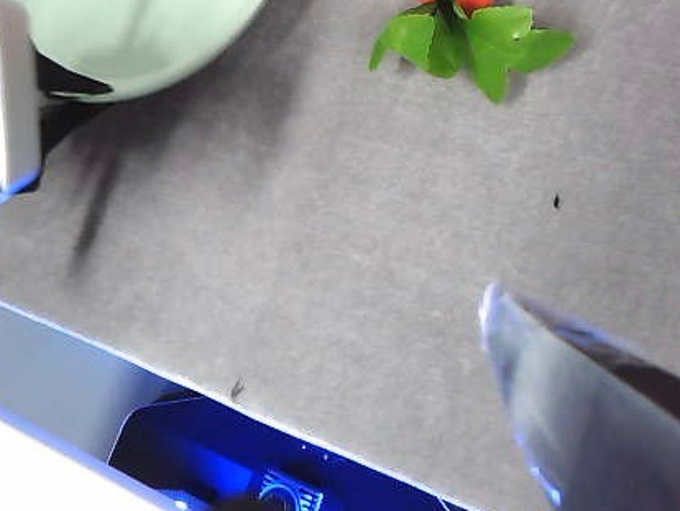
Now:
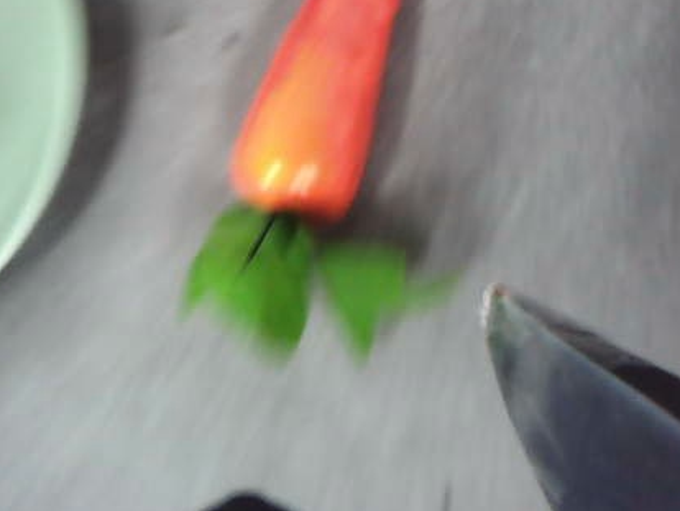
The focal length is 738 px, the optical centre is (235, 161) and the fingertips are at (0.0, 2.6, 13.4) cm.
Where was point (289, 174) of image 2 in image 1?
out of view
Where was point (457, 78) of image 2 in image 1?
out of view
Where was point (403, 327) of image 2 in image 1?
[527, 96]
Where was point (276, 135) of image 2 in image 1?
out of view
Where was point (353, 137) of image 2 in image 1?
out of view
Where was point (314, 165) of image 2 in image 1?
out of view
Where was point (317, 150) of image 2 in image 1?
out of view
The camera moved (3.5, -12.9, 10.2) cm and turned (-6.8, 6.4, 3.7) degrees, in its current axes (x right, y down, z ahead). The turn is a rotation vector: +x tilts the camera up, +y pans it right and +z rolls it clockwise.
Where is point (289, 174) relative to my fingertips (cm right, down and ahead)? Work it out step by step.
In image 1: out of view, so can't triangulate
Depth ≈ 22.0 cm
Right of the camera = (x - centre x) · depth / focal length = (289 - 235) · 22.0 / 738 = 1.6 cm
Down from the camera = (y - centre y) · depth / focal length = (174 - 161) · 22.0 / 738 = 0.4 cm
From the fingertips = (right, down, depth) - fingertips = (1.6, 0.4, 22.0) - (0.0, 2.6, 13.4) = (1.6, -2.2, 8.6) cm
Would the fingertips close on that exact spot? no
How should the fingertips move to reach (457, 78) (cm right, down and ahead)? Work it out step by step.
In image 1: out of view, so can't triangulate
Depth ≈ 24.5 cm
Right of the camera = (x - centre x) · depth / focal length = (457 - 235) · 24.5 / 738 = 7.4 cm
Down from the camera = (y - centre y) · depth / focal length = (78 - 161) · 24.5 / 738 = -2.8 cm
From the fingertips = (right, down, depth) - fingertips = (7.4, -2.8, 24.5) - (0.0, 2.6, 13.4) = (7.4, -5.4, 11.1) cm
Would the fingertips close on that exact spot? no
